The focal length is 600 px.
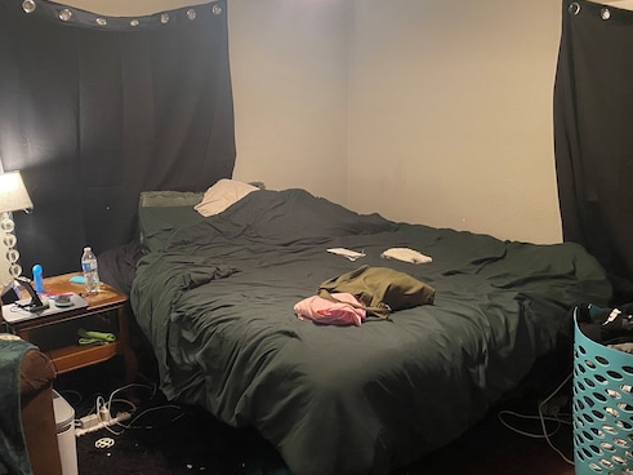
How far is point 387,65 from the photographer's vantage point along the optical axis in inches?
155

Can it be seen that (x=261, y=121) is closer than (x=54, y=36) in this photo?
No

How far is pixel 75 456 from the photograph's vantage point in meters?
2.17

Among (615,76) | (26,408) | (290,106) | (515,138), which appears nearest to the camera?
(26,408)

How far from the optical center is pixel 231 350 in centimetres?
205

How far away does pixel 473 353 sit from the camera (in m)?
2.05

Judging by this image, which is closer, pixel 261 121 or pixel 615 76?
pixel 615 76

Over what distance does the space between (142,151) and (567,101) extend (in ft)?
7.39

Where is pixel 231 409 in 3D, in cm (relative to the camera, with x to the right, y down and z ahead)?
(-29, 58, 202)

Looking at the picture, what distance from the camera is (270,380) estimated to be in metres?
1.85

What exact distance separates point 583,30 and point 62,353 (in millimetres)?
2861

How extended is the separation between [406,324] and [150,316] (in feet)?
3.67

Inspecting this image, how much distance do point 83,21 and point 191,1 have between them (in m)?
0.67

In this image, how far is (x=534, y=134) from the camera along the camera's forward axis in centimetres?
325

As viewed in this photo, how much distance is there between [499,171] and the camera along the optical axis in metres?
3.45

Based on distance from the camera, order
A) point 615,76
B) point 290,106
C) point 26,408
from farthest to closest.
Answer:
point 290,106, point 615,76, point 26,408

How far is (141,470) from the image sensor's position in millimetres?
2262

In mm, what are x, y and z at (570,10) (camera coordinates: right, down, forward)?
(1250, -1116, 2945)

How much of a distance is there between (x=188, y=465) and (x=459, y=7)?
2847 millimetres

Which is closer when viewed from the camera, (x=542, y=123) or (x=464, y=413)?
(x=464, y=413)

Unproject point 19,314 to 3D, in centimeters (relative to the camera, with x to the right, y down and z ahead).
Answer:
(-123, 32, 244)

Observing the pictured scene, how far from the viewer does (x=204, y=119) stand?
352 centimetres

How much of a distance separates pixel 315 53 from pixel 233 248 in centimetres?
171
